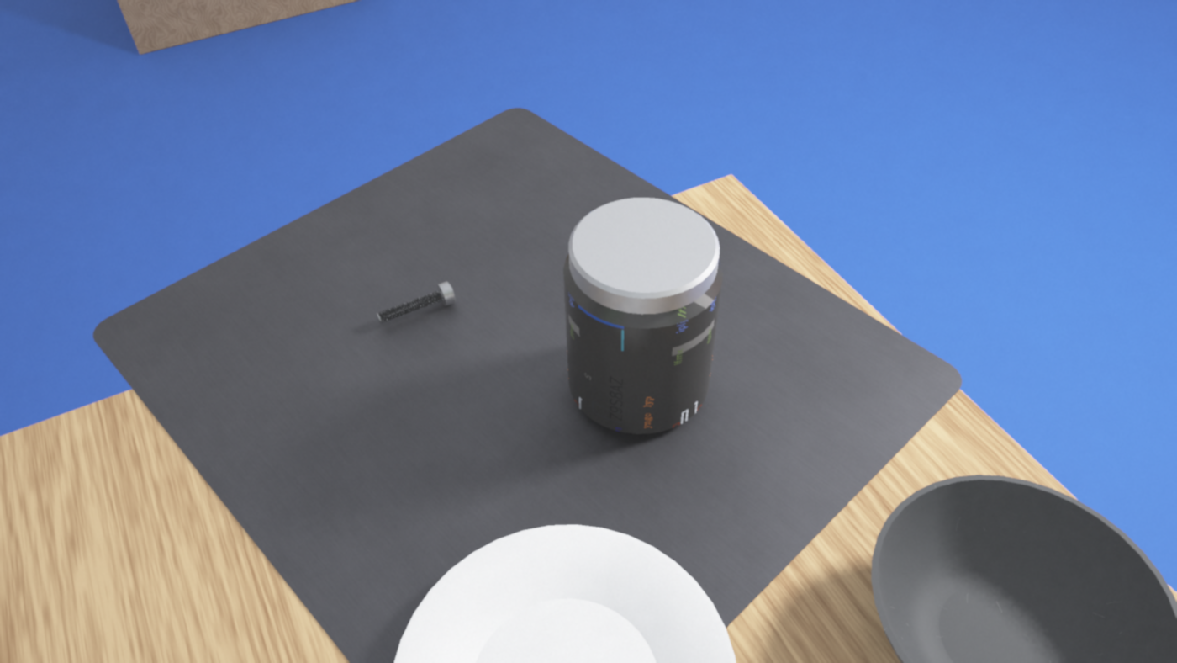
Tell me the distance from the camera to the jar located at (641, 313). Measure in meters. Format: JSON
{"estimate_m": 0.454}
What's the distance from my viewpoint to the bolt located at (421, 302) (meters)? Format: JSON
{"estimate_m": 0.593}
Give me the depth of the surface at (698, 339). Measure in meters. Format: JSON
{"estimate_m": 0.480}
how far is the bolt located at (421, 302) from the surface at (529, 547) in real life
Measure in meters. Format: JSON
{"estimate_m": 0.200}
The surface at (1163, 251) or the surface at (529, 547), farther from camera? Format: JSON
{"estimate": "surface at (1163, 251)"}
How far into the scene is the surface at (620, 224), counting from the camera (meters)? Format: JSON
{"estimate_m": 0.482}
How far is the jar located at (641, 313) away from the surface at (648, 382) (meters)? Format: JSON
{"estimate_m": 0.050}
